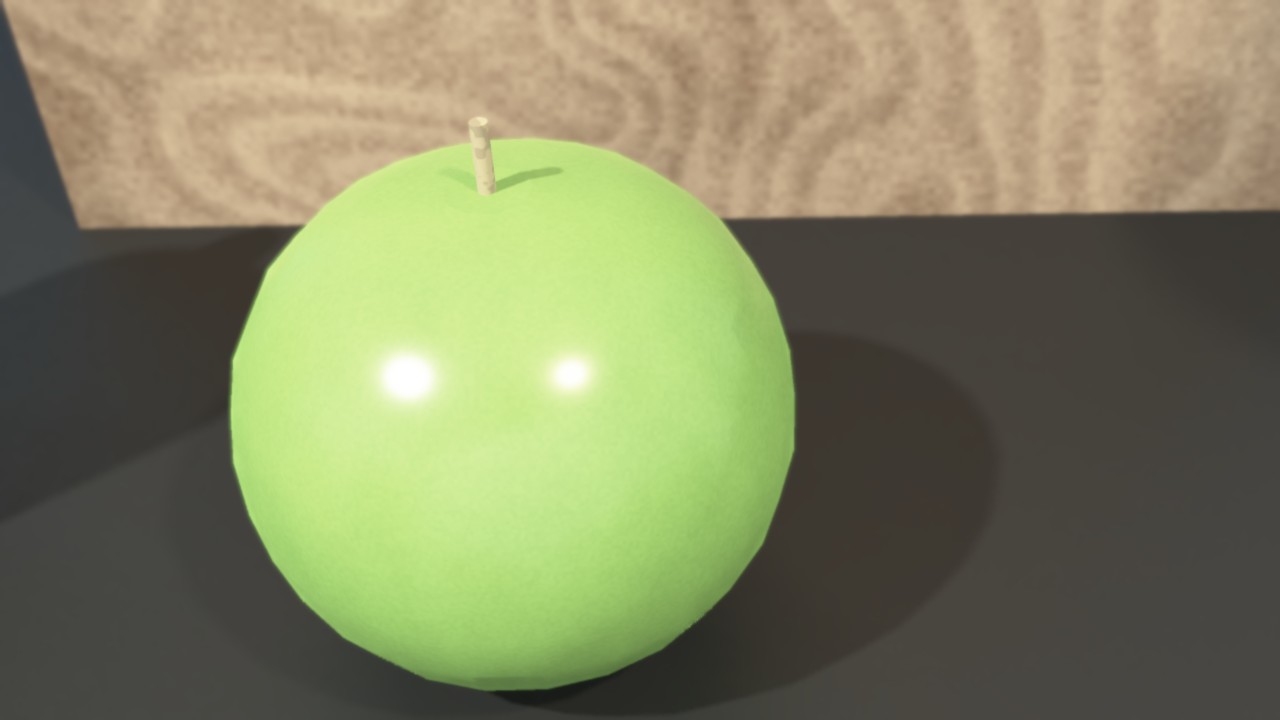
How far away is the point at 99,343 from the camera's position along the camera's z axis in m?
0.300

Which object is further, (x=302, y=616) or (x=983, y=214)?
(x=983, y=214)

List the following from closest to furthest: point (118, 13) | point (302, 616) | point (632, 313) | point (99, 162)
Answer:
point (632, 313) → point (302, 616) → point (118, 13) → point (99, 162)

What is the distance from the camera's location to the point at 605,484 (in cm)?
18.0

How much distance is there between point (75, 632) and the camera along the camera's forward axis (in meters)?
0.238

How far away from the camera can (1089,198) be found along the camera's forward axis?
31.6 centimetres

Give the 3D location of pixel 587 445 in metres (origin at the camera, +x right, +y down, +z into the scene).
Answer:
(-0.006, 0.010, 0.178)

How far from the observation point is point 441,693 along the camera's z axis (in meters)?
0.224

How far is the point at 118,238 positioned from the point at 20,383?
0.170ft

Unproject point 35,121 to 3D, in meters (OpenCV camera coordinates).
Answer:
(-0.155, -0.061, 0.377)

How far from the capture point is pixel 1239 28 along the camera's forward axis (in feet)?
0.953

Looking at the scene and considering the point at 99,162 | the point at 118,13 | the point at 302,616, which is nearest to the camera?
the point at 302,616

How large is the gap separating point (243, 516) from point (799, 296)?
0.117 m

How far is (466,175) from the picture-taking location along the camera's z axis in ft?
0.647

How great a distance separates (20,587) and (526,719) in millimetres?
92

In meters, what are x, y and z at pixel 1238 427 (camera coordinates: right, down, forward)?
(0.106, 0.012, 0.261)

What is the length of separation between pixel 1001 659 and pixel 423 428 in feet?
0.328

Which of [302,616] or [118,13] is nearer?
[302,616]

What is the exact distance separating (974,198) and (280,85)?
150 millimetres

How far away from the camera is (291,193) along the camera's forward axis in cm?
32.6

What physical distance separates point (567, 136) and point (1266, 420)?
14.9 cm

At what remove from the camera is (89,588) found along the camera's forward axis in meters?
0.245

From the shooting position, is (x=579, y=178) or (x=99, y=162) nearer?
(x=579, y=178)
